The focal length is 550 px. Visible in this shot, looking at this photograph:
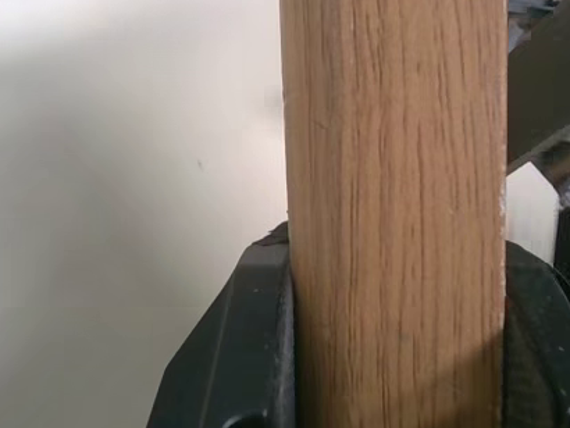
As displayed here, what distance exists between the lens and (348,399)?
0.071 metres

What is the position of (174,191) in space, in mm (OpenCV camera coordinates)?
(-51, -11, 262)

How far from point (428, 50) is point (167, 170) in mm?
210

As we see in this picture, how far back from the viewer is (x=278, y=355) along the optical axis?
0.066 meters

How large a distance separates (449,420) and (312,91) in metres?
0.047

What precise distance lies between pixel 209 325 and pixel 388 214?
27 millimetres

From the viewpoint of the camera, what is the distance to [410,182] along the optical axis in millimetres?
70

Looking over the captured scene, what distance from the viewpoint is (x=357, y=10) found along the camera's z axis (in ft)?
0.231

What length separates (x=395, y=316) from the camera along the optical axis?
0.070 metres

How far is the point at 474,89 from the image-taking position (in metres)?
0.070

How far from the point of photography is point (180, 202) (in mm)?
260

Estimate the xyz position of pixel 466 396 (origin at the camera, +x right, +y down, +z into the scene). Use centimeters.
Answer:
(2.3, 2.4, 7.0)

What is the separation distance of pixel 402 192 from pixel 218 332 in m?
0.029

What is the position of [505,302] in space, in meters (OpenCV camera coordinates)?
(0.029, 0.012, 0.071)

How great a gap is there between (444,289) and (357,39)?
34 millimetres

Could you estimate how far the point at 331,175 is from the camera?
7.1 centimetres

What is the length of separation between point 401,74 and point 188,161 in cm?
21.7

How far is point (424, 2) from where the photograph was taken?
70 millimetres
